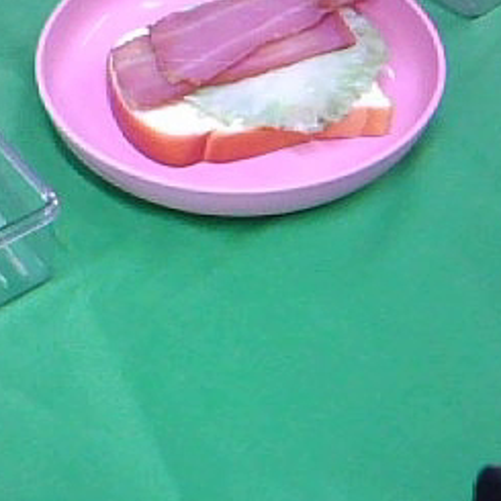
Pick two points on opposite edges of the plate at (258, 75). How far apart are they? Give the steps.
Physical size ~ 20.7 cm
Edge pixels: (37, 75), (444, 75)
Size in pixels = 444 - 37 = 407 px
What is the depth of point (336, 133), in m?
0.504
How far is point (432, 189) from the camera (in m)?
0.500
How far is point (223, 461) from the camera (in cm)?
40.4
